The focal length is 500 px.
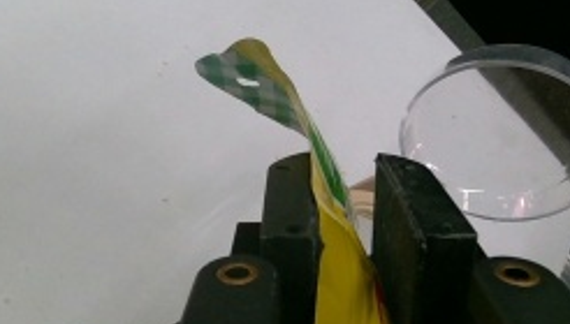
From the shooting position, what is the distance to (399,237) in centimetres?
8.7

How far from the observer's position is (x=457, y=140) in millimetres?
218

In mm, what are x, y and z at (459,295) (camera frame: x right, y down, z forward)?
(28, 21, 79)

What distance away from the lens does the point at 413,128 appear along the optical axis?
0.213m

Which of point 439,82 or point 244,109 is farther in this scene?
point 244,109

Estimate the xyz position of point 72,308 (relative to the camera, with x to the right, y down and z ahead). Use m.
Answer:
(-0.104, 0.072, 0.244)

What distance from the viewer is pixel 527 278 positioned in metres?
0.073

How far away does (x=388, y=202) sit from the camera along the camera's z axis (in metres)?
0.095

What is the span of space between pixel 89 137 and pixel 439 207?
0.235m

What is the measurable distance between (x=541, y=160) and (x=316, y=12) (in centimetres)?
22.7

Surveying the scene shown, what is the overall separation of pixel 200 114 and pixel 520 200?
0.188m

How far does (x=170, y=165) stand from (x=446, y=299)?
0.233 m

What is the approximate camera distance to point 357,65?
0.386m

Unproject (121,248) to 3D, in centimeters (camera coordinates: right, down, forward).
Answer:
(-8.6, 4.6, 26.4)

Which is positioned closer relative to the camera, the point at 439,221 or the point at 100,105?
the point at 439,221

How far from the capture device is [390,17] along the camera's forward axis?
0.422 m

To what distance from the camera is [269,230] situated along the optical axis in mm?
83

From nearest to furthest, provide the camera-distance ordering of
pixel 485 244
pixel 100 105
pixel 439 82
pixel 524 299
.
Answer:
pixel 524 299 < pixel 439 82 < pixel 100 105 < pixel 485 244

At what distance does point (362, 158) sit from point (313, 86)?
61 millimetres

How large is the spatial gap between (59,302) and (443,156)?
19.5 centimetres

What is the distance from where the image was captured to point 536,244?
0.403 metres

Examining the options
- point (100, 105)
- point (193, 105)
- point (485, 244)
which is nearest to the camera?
point (100, 105)

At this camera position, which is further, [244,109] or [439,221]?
[244,109]
